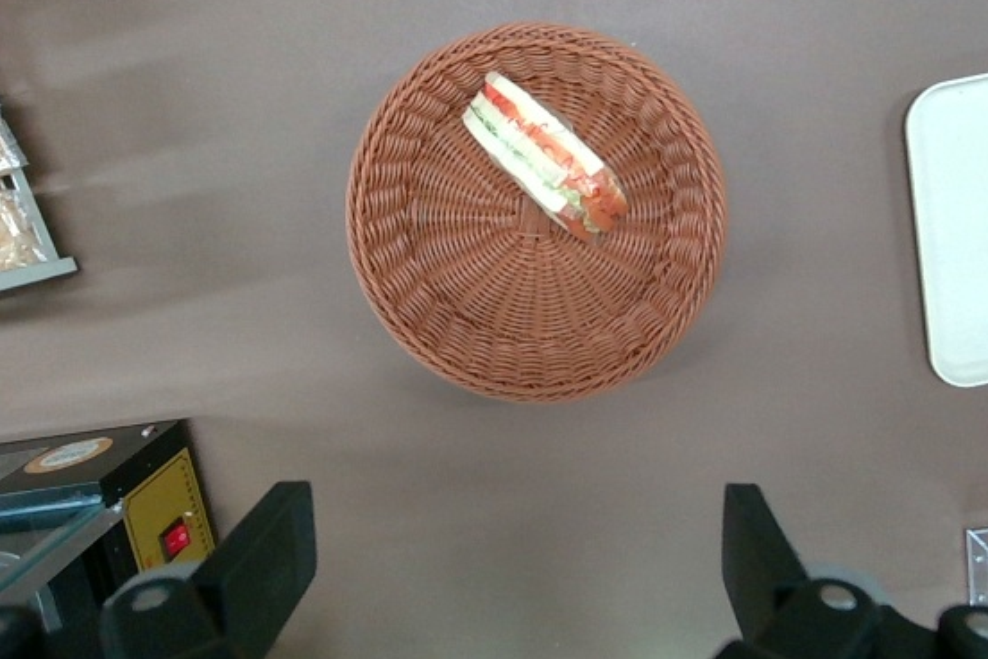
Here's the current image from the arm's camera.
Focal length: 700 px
To fit around the basket, the fingers should spread 29.1 centimeters.
From the look of it, the basket is 59.5 centimeters from the camera.
